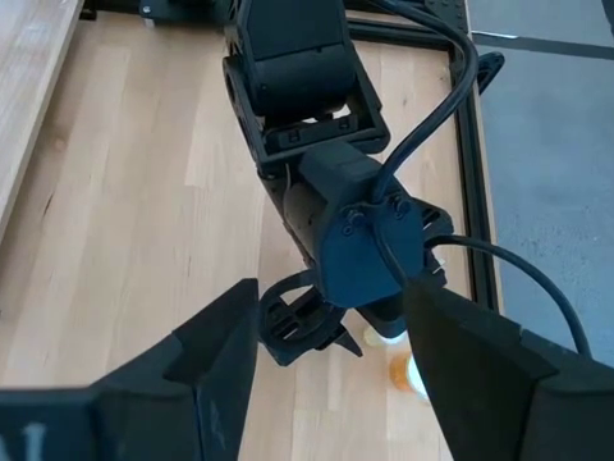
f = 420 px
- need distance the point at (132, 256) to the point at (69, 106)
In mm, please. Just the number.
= 212
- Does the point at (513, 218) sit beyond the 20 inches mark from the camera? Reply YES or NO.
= YES
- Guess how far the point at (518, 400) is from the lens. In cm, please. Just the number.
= 6.5
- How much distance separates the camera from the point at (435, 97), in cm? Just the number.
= 56.6
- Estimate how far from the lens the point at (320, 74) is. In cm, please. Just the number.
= 23.6
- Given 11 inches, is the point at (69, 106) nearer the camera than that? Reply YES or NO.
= NO
